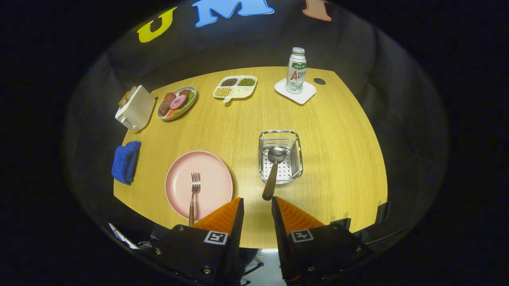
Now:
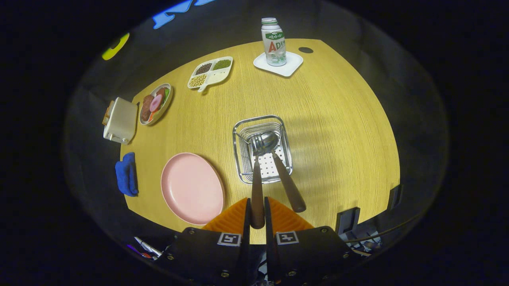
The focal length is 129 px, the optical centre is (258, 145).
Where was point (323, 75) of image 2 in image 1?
[330, 106]
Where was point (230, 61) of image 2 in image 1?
[254, 81]
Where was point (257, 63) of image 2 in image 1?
[277, 88]
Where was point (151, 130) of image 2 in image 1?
[166, 126]
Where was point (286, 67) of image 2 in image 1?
[301, 96]
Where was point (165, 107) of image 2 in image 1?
[186, 108]
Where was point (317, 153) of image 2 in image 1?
[317, 169]
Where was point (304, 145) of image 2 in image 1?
[307, 162]
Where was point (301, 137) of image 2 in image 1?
[306, 155]
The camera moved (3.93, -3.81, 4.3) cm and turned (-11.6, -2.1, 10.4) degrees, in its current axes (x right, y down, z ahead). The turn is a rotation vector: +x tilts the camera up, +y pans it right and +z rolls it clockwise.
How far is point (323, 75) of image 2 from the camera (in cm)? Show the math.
Same point in image 1: (330, 106)
Lens distortion: too large to triangulate
Depth by eye ≈ 29.0 cm
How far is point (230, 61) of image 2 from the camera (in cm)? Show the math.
Same point in image 1: (254, 81)
Lens distortion: too large to triangulate
Depth by eye ≈ 35.3 cm
